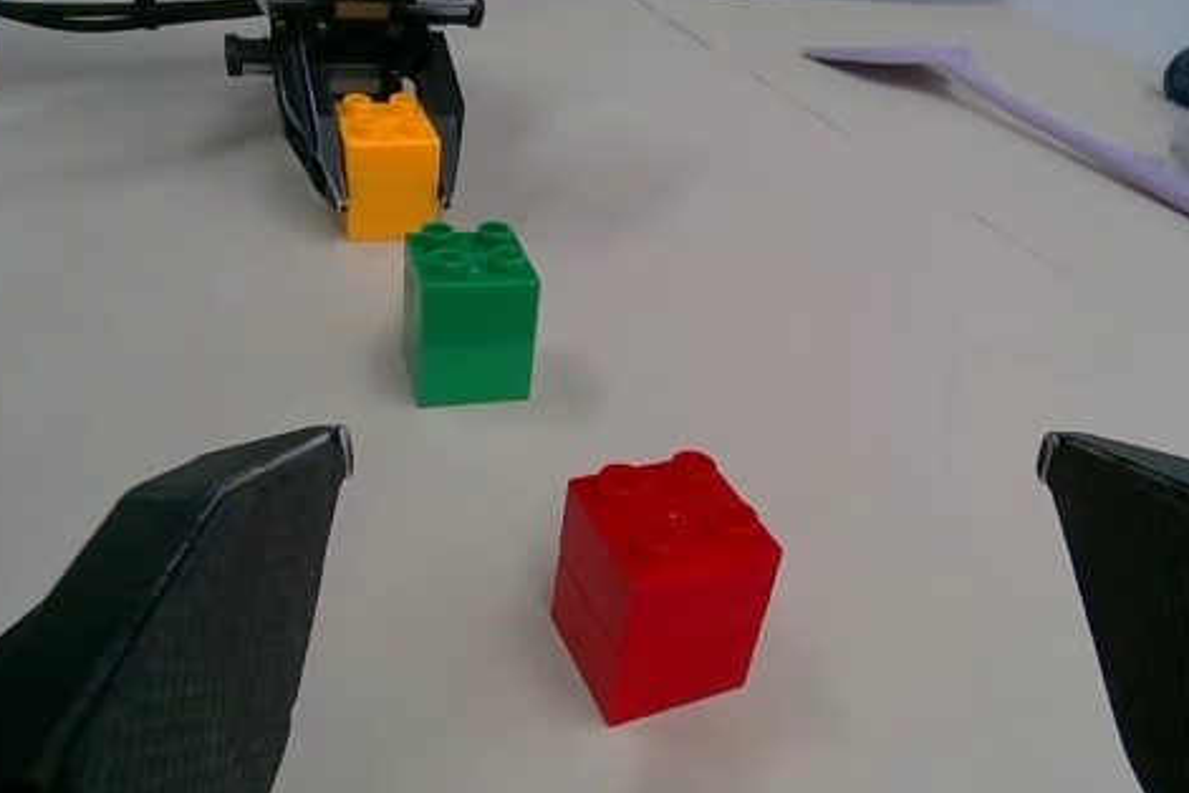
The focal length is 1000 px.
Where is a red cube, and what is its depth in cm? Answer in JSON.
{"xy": [667, 582], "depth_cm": 17.6}
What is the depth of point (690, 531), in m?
0.184
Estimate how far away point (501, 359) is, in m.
0.268
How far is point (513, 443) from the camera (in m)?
0.261
